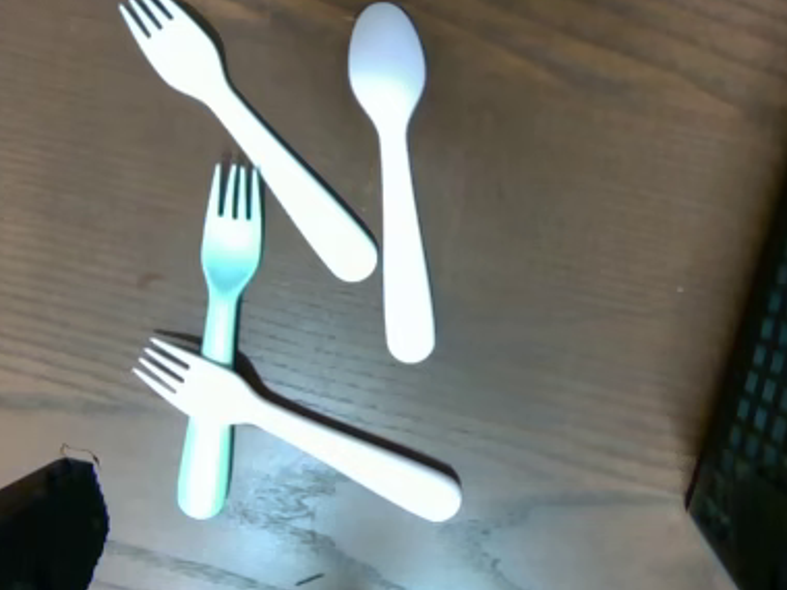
How far to the side of the end effector does the spoon located at x=386, y=61 lie? left: 0.9 cm
Could you estimate how far the fork located at x=179, y=48 is from the camera? 29.1 cm
In the photo, does the white handle located at x=340, y=239 appear to the left of the hand? Reply YES or NO. YES
